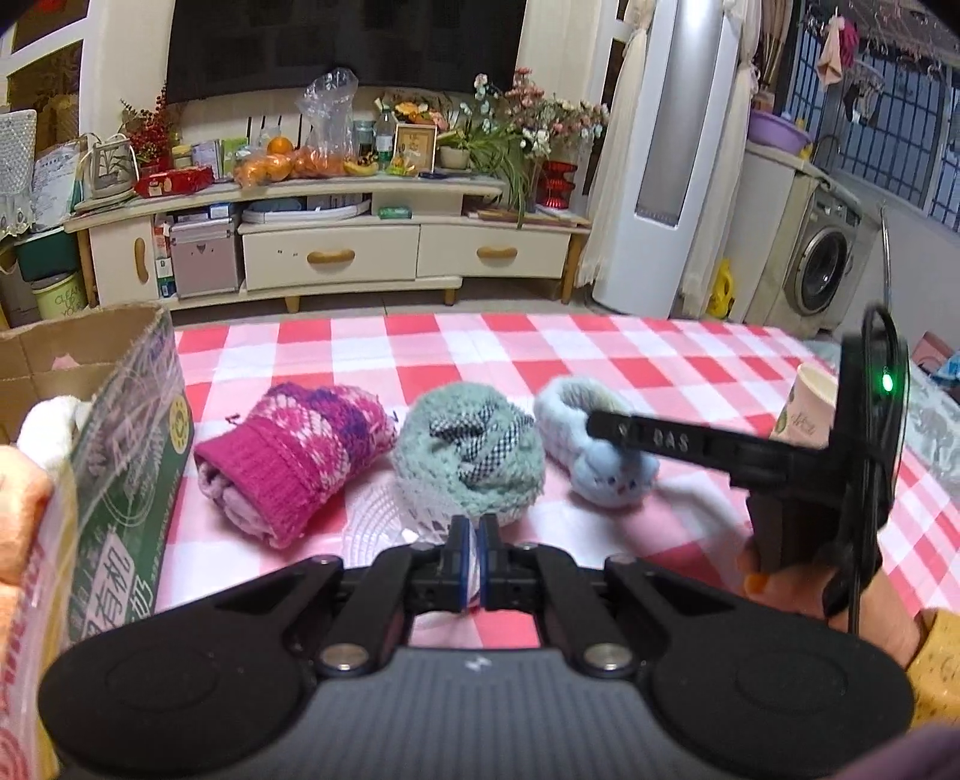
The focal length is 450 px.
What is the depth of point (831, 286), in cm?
153.9
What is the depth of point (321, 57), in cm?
96.4
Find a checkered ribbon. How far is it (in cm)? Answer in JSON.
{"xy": [474, 461], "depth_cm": 22.8}
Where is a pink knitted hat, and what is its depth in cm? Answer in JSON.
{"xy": [294, 467], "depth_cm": 20.4}
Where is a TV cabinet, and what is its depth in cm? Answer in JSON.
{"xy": [336, 239], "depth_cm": 115.1}
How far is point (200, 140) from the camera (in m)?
1.020
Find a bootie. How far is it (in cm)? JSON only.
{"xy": [600, 480], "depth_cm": 23.9}
